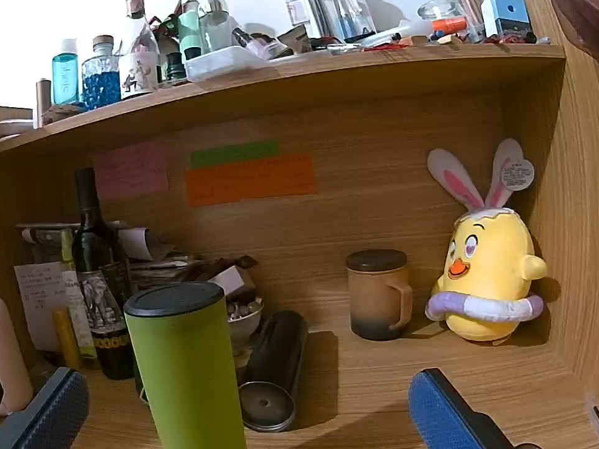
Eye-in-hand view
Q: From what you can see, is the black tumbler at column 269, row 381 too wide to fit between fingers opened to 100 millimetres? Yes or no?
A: no
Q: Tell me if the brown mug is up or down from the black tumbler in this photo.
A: up
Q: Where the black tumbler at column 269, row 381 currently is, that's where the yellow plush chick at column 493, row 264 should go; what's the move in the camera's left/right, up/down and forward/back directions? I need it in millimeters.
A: 276 millimetres to the left; 112 millimetres down; 38 millimetres back
